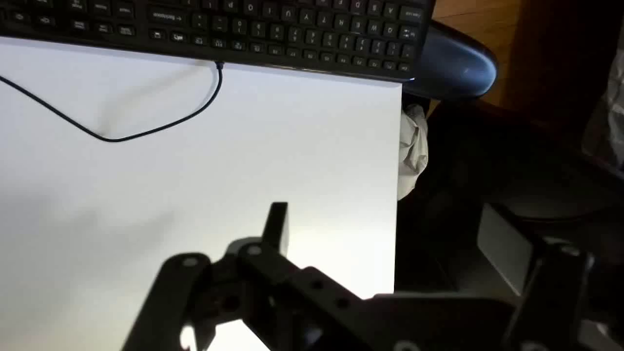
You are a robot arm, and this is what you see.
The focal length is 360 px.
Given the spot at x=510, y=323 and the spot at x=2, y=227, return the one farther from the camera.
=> spot at x=2, y=227
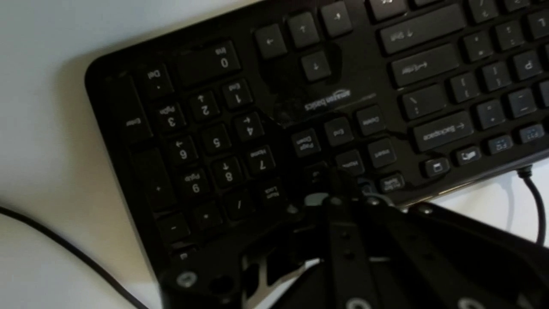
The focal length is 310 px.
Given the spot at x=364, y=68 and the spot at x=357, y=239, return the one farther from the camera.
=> spot at x=364, y=68
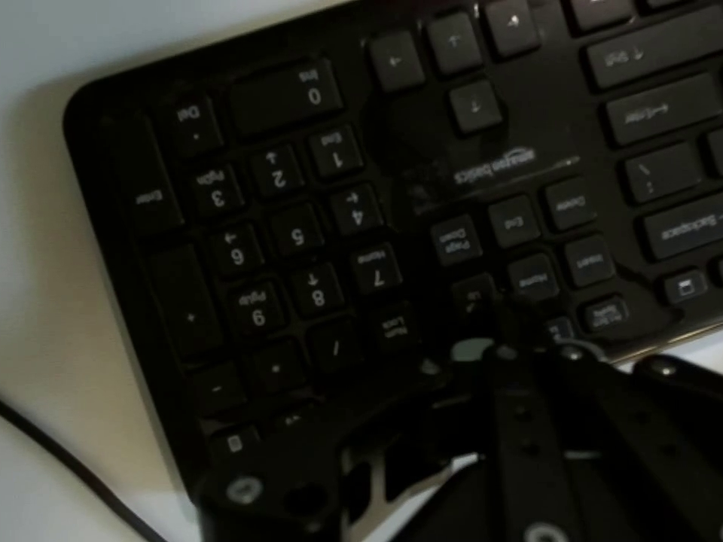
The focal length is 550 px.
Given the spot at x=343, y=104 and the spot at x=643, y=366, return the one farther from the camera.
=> spot at x=343, y=104
